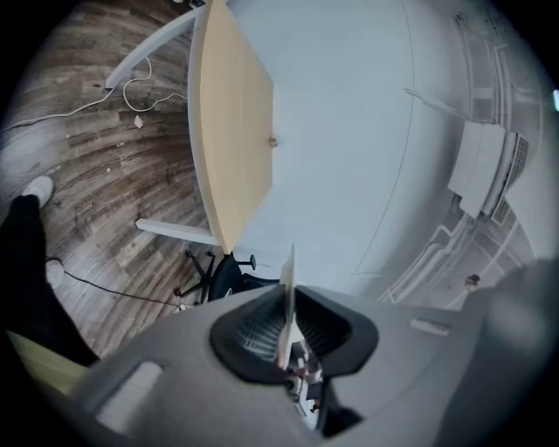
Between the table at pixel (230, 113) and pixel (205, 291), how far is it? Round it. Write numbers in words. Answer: one hundred sixty-nine centimetres
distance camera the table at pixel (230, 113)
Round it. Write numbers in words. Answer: forty-two centimetres
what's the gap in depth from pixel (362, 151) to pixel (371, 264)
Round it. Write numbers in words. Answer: eighty-three centimetres
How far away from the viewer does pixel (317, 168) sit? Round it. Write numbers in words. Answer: one hundred twenty-seven centimetres
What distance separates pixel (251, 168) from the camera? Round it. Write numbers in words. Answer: seventy-six centimetres
